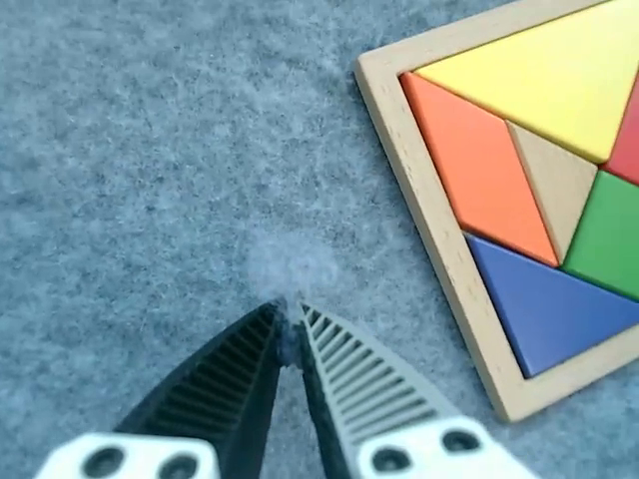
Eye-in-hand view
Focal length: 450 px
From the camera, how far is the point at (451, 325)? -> 5.4 inches
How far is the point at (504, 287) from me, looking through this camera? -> 5.2 inches
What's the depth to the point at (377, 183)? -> 5.4 inches
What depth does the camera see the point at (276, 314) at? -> 4.7 inches
